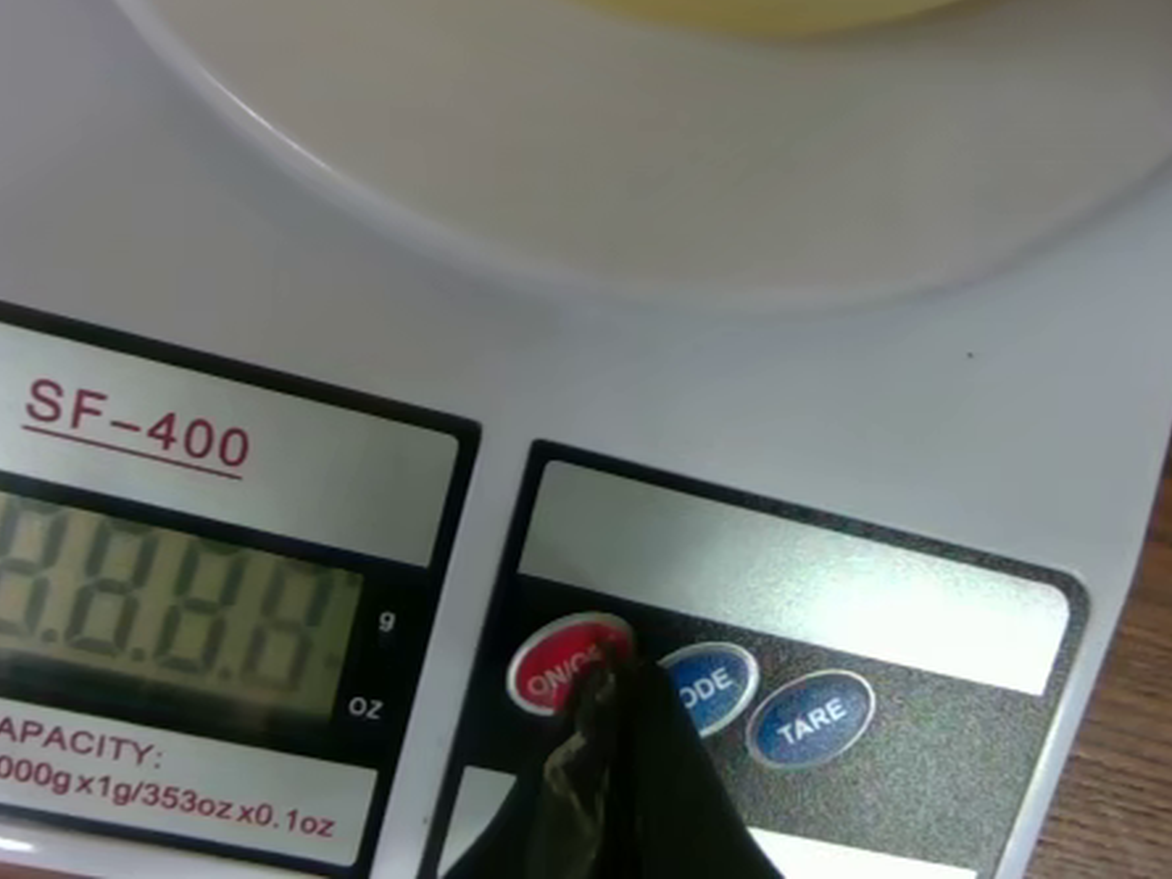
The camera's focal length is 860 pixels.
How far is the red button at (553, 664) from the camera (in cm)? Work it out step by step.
Physical size ≈ 1.5 cm
Edge pixels: (512, 699), (614, 616)
Size in pixels = √((614 − 512)² + (699 − 616)²) = 132 px
Distance from the camera = focal length × physical size / size in pixels = 860 × 1.5 / 132 = 9.8 cm
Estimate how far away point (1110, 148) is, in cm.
8.6
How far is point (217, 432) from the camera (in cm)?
9.0
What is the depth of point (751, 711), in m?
0.099
